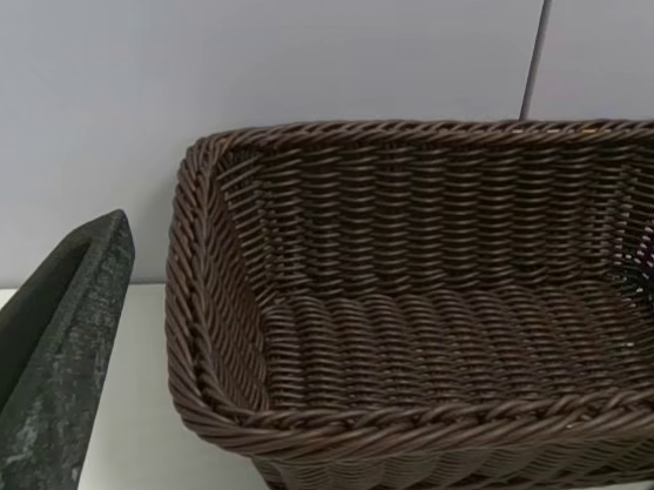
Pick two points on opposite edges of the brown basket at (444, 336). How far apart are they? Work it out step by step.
Real size ≈ 18.8 cm
Edges: (521, 123), (542, 489)
Size in the image = sqrt((542 - 521)^2 + (489 - 123)^2) = 367 px
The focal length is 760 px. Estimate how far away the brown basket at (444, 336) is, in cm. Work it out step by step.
Depth = focal length * real size / size in the image = 760 * 18.8 / 367 = 38.9 cm
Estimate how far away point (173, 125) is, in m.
0.403
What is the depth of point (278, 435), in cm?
26.6
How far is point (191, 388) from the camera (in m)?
0.276
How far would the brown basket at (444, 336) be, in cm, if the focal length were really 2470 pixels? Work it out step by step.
Depth = focal length * real size / size in the image = 2470 * 18.8 / 367 = 126.5 cm
